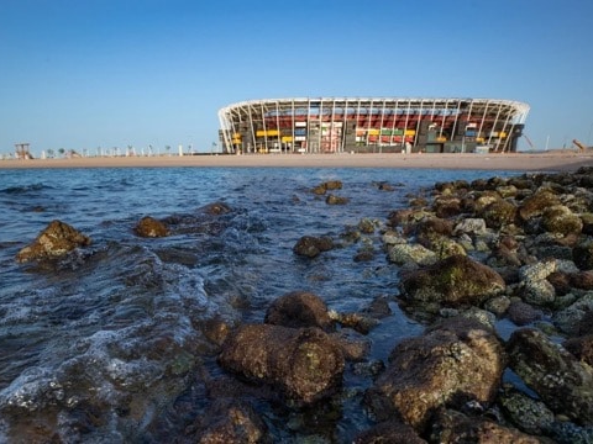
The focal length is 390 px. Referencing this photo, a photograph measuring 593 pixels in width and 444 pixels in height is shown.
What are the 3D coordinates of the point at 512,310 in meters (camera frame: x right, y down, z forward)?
(2.53, 1.05, 4.85)

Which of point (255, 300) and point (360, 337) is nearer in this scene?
point (360, 337)

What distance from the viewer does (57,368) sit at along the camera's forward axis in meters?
3.35

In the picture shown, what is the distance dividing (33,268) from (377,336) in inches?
230

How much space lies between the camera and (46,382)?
3.14 metres

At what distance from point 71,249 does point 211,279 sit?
11.1ft

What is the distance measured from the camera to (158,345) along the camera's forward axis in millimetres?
3901

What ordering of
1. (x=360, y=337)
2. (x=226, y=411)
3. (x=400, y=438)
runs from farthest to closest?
1. (x=360, y=337)
2. (x=226, y=411)
3. (x=400, y=438)

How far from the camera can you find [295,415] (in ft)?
9.82

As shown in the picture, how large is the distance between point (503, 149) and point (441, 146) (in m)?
17.0

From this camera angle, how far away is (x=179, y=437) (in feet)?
8.42

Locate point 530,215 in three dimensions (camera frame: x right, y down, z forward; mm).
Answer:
(5389, -157, 9530)

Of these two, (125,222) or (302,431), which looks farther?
(125,222)

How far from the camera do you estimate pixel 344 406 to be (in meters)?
3.08

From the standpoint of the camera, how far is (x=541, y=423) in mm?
2745

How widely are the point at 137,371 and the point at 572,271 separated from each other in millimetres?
5743

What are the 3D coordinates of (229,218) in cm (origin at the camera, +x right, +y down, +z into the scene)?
(-209, -9, 1183)

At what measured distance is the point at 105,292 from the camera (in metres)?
5.35

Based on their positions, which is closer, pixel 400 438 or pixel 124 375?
pixel 400 438

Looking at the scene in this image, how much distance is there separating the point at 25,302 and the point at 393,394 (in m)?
4.75

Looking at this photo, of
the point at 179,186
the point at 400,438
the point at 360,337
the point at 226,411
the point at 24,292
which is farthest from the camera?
the point at 179,186

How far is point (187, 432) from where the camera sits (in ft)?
8.51

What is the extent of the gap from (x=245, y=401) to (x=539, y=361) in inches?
87.4
